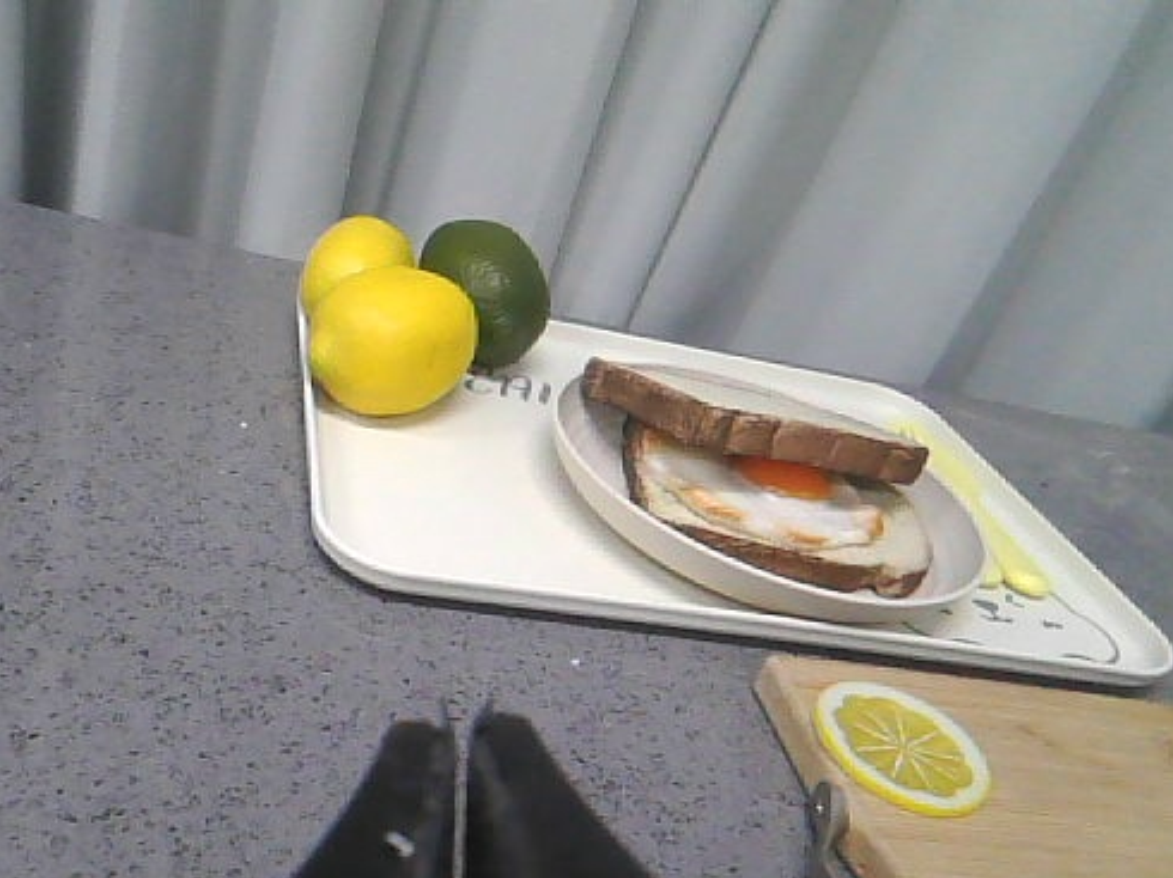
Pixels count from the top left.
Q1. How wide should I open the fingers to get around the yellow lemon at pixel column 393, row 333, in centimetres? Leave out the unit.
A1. 7.4

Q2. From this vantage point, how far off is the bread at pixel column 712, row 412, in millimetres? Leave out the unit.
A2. 467

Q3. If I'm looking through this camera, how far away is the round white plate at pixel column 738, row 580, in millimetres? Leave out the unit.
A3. 454

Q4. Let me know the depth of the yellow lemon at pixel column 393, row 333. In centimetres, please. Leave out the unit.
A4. 49.7

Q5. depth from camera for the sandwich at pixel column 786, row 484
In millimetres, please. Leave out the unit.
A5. 508

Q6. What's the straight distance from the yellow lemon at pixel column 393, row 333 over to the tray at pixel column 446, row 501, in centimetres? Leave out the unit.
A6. 7.6

